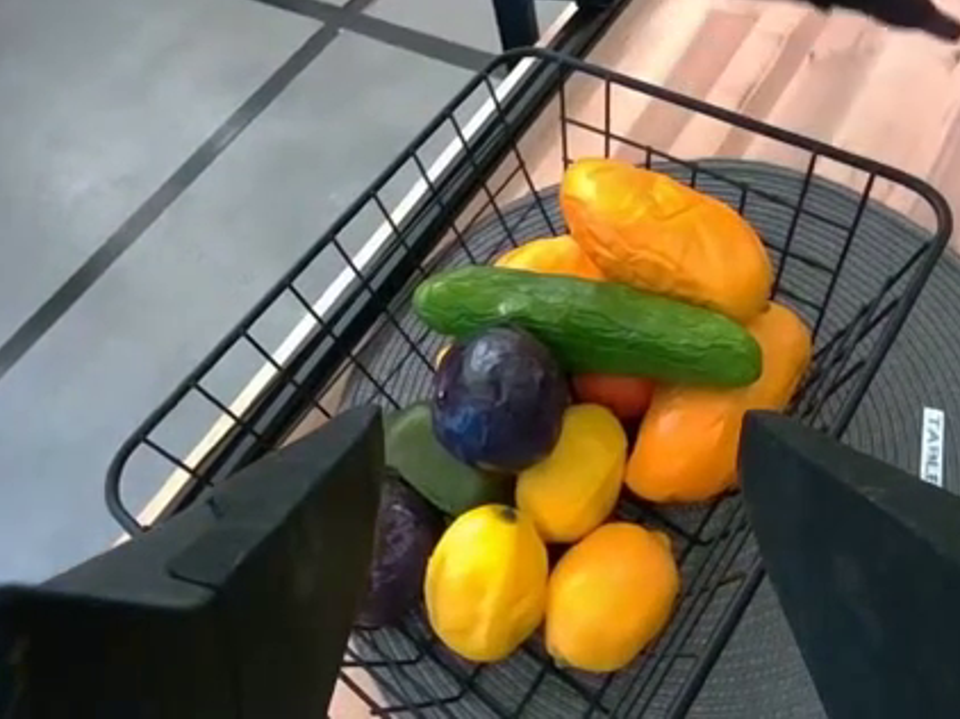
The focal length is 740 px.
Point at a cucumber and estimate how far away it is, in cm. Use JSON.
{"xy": [619, 331], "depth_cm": 32.5}
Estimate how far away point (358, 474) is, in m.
0.09
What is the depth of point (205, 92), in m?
2.04
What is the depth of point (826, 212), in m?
0.43
